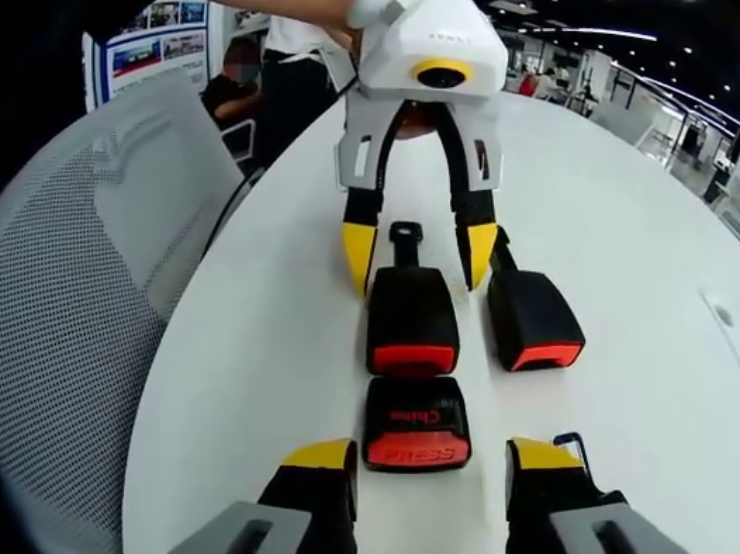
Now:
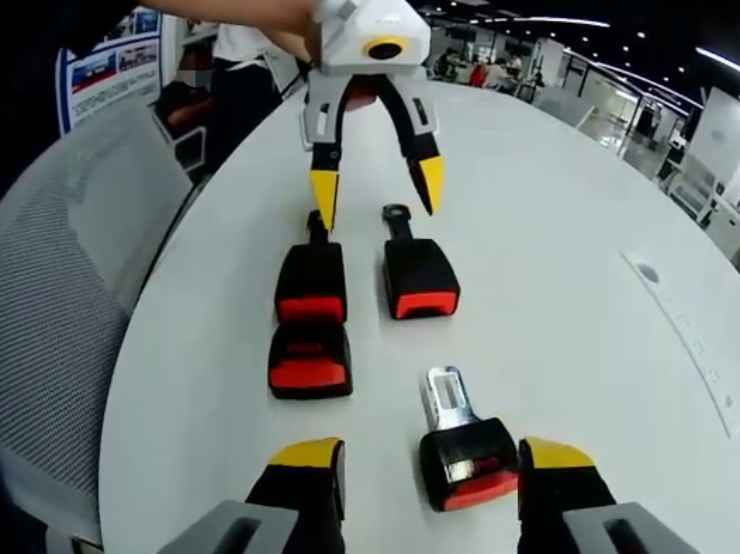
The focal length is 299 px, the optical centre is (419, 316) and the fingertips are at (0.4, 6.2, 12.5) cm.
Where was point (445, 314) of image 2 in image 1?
[560, 366]
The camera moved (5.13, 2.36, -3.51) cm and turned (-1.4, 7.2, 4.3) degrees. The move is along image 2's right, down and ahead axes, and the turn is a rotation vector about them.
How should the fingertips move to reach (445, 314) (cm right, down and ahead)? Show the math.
Match in image 1: (560, 366)
Lens distortion: too large to triangulate
Estimated depth: about 22.2 cm
Right of the camera = (x - centre x) * depth / focal length = (445 - 419) * 22.2 / 299 = 1.9 cm
Down from the camera = (y - centre y) * depth / focal length = (314 - 316) * 22.2 / 299 = -0.1 cm
Offset = (right, down, depth) - fingertips = (1.9, -0.1, 22.2) - (0.4, 6.2, 12.5) = (1.5, -6.3, 9.7) cm
Between the fingers? no
